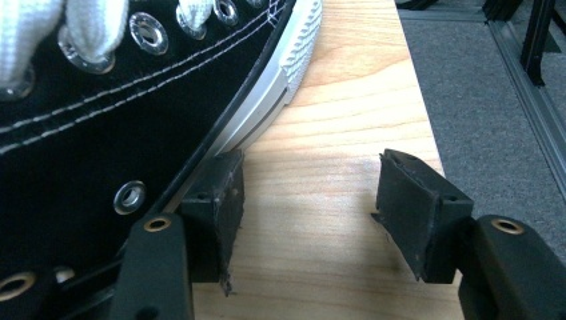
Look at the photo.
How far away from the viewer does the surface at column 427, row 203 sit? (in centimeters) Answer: Depth: 6.8 cm.
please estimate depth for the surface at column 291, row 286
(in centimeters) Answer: The surface at column 291, row 286 sits about 9.4 cm away.
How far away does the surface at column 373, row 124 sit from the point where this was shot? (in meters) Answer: About 0.127 m from the camera.
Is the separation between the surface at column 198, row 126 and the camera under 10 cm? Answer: yes
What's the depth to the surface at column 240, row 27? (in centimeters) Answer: About 9.3 cm.
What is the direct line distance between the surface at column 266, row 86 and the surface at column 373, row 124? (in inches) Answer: They're about 2.1 in apart.
